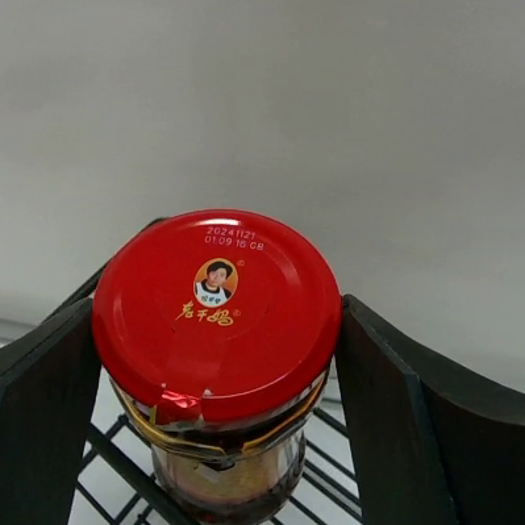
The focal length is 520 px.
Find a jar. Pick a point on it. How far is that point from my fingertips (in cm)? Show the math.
Where the fingertips would meet: pixel (219, 308), depth ≈ 14.9 cm
Jar: pixel (216, 308), depth ≈ 12.9 cm
Ahead = object depth - fingertip depth = 12.9 - 14.9 = -2.0 cm
Right of the fingertips ≈ 0.0 cm
Down from the fingertips ≈ -0.2 cm
Straight-line distance = √(ahead² + right² + down²) = √((-2.0)² + 0.0² + (-0.2)²) = 2.0 cm
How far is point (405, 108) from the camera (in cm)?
24.2
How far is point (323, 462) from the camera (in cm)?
38.5
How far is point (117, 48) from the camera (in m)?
0.26
